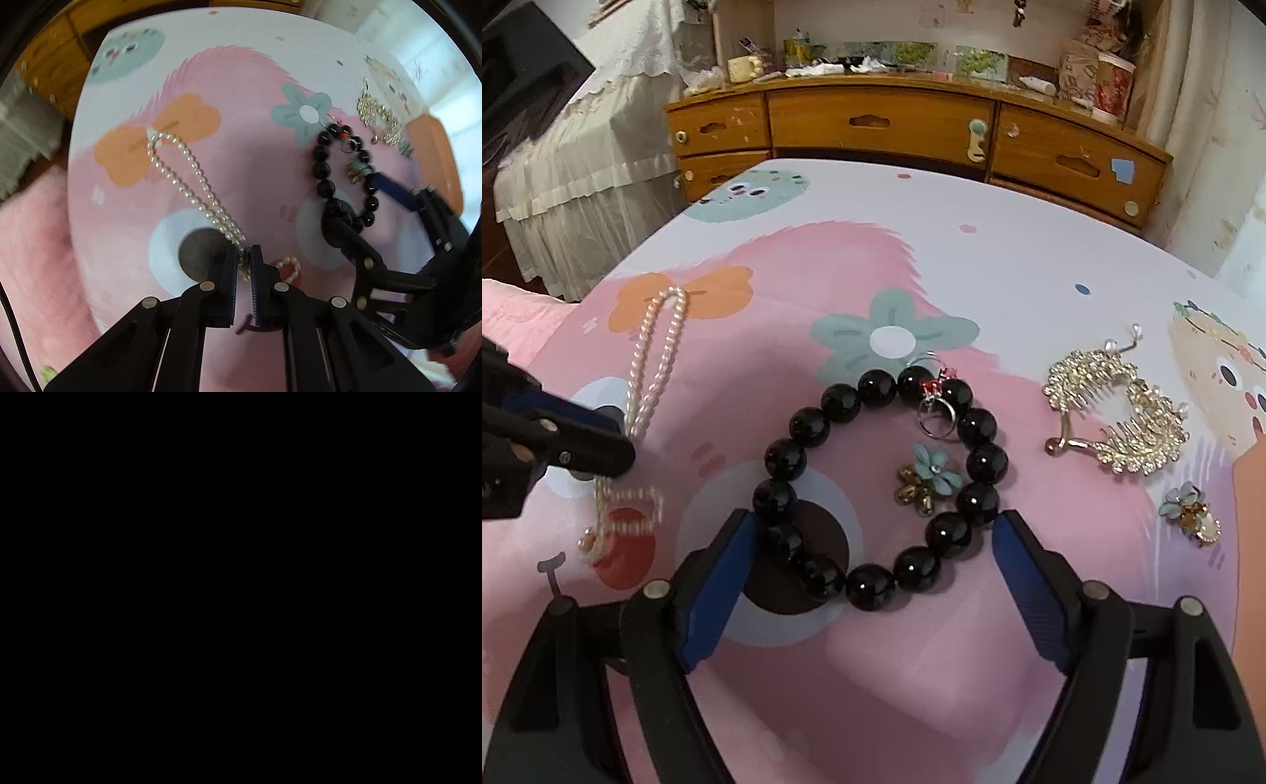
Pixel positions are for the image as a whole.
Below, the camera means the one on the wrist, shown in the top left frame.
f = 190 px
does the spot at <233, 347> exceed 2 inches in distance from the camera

yes

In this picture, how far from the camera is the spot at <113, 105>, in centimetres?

13.1 centimetres

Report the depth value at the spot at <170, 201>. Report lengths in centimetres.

13.2 centimetres

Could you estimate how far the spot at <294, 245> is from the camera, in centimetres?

14.2 centimetres

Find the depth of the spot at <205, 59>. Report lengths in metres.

0.150 metres

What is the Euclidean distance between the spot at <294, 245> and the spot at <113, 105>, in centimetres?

21.3 centimetres

